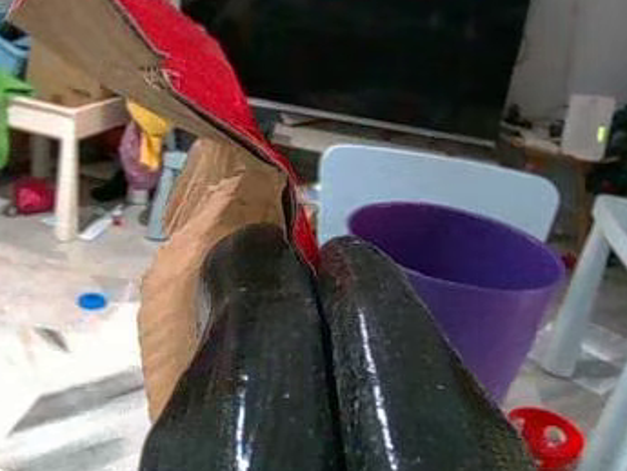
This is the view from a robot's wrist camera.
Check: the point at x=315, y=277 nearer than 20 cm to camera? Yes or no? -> Yes
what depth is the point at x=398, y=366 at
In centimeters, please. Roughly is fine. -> 7
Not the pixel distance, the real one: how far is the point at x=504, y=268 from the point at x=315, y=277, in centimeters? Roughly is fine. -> 101
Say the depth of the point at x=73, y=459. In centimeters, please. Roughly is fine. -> 133
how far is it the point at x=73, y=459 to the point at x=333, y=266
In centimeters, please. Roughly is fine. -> 138
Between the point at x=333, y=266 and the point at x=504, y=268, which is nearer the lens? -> point at x=333, y=266
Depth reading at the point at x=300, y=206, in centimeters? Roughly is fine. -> 10
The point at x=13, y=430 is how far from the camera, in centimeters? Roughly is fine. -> 137
